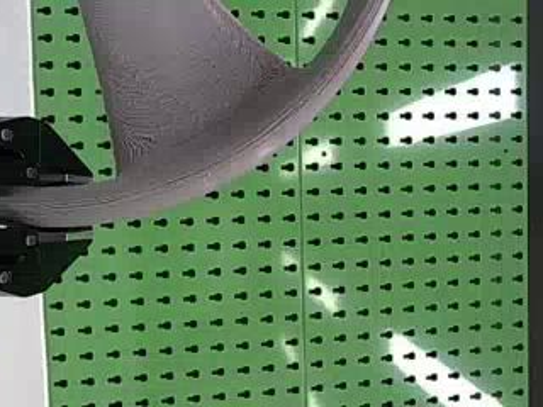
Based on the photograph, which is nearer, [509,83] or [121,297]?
[121,297]

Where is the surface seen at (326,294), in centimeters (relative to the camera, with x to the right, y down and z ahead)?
(10.9, 18.3, 74.7)

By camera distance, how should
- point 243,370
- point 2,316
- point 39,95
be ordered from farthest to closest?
point 243,370
point 39,95
point 2,316

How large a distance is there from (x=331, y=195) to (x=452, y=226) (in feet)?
0.882

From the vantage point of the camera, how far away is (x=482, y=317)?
0.812 m

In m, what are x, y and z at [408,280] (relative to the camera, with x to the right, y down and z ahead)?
(0.279, 0.160, 0.779)

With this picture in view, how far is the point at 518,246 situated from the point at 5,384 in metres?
0.993

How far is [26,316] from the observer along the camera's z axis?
58.0 centimetres

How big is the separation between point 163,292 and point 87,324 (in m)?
0.154

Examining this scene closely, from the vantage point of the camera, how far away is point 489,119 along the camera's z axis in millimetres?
806

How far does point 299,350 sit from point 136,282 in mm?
349

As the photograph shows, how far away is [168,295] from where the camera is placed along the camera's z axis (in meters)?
0.687

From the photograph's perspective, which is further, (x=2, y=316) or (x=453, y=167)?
(x=453, y=167)

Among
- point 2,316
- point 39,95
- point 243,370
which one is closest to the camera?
point 2,316

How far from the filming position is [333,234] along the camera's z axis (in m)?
0.747

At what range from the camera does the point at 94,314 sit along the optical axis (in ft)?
2.167

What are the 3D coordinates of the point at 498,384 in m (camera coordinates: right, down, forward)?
(0.484, 0.389, 0.820)

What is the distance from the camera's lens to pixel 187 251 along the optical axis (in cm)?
69.2

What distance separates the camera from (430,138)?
786 millimetres

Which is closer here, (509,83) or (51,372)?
(51,372)

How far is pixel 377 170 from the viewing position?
2.496ft

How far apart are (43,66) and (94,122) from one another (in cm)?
13.9

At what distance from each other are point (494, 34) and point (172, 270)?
819 mm
